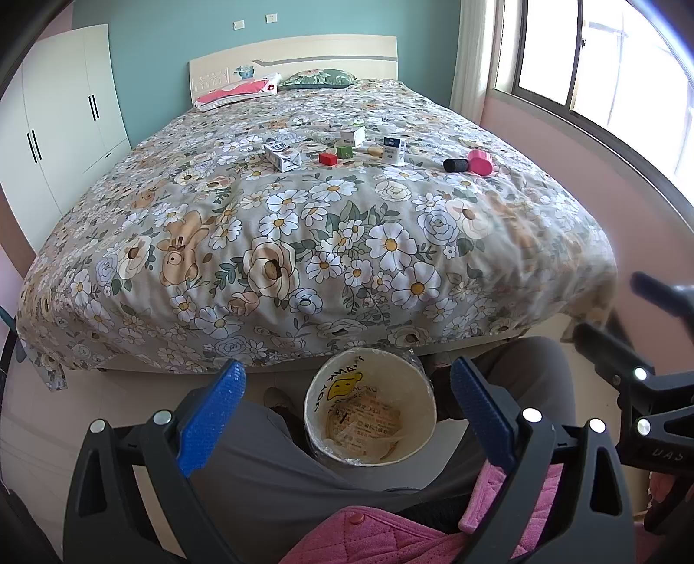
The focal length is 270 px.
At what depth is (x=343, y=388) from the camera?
0.63 m

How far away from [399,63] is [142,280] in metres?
2.47

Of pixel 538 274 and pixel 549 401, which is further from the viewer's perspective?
pixel 538 274

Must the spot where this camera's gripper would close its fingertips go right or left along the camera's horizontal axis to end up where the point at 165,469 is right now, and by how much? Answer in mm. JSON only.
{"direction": "left", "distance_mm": 48}

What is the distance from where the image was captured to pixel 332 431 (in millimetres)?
655

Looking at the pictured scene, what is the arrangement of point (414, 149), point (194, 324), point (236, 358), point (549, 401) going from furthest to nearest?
point (414, 149) > point (236, 358) > point (194, 324) > point (549, 401)

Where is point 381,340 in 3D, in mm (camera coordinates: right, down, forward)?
(63, 105, 534)

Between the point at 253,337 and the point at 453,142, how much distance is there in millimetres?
763

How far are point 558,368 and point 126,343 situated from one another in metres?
0.81

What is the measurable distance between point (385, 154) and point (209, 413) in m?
0.57

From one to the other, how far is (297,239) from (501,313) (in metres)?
0.44

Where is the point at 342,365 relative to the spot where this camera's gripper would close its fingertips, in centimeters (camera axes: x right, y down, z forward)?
(-1.6, 13.2, 42.8)

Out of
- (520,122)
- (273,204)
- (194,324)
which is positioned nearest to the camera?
(194,324)

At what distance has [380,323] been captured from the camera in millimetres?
452

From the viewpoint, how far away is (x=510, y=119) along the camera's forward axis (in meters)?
1.34

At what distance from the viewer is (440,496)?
9.01 inches

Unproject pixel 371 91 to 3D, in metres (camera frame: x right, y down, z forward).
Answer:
(0.143, -1.315, 1.411)

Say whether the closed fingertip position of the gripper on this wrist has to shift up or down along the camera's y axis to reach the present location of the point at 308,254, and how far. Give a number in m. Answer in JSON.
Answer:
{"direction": "up", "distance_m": 0.084}

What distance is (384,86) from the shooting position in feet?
5.07

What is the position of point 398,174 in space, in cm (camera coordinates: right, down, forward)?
(9.7, -22.9, 49.1)

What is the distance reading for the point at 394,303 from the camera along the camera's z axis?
0.41 m

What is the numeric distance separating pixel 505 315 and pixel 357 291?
0.35 metres

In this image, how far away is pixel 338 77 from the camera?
1.47 meters

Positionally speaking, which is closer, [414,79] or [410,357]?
[410,357]

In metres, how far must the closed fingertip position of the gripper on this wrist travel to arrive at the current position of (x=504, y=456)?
0.09

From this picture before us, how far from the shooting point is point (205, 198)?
462 mm

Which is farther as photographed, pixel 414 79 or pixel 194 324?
pixel 414 79
